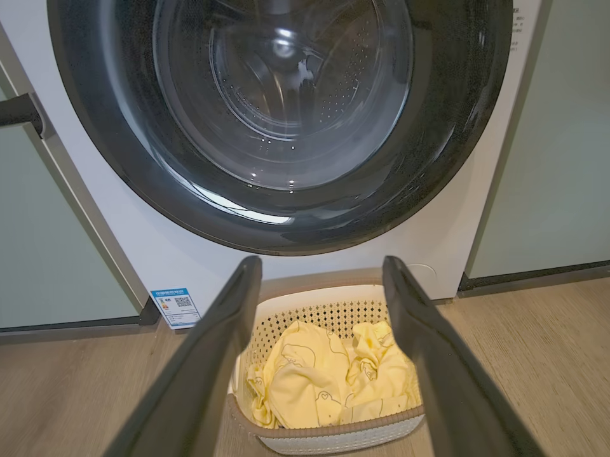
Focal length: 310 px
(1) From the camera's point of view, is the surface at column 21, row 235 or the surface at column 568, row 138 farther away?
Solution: the surface at column 21, row 235
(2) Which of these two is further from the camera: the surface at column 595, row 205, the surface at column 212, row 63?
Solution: the surface at column 595, row 205
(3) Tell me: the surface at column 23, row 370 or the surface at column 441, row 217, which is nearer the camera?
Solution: the surface at column 441, row 217
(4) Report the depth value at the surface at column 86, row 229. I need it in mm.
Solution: roughly 491mm
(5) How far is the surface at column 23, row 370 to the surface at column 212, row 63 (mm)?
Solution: roughly 761mm
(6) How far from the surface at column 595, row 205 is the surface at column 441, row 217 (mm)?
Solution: roughly 284mm
